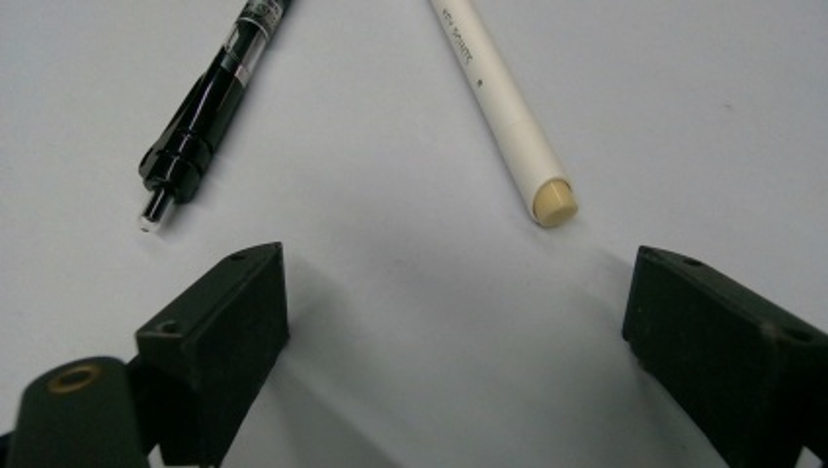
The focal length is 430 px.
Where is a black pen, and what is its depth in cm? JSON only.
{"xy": [176, 160], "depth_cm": 11.5}
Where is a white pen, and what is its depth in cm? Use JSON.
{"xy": [541, 180], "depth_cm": 10.9}
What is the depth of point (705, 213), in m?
0.12
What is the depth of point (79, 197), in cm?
12.1
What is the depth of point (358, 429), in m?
0.09
